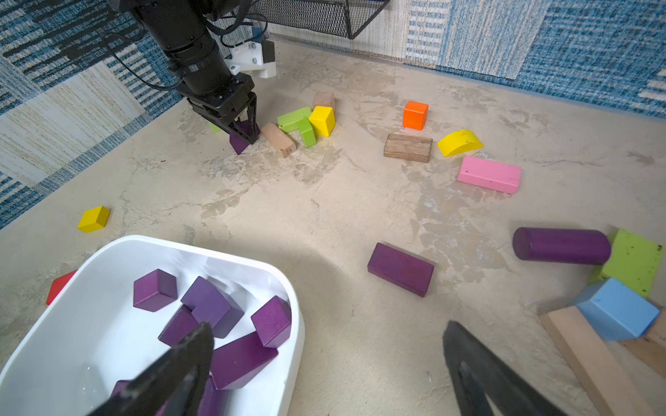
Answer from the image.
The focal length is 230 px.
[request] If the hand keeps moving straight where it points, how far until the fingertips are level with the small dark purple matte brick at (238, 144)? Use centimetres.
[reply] 32.1 cm
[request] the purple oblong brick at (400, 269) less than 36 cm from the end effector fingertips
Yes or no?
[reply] yes
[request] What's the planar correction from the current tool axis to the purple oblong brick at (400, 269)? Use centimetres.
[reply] right by 7.0 cm, down by 6.9 cm
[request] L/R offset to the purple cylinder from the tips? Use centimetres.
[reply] right by 20.6 cm
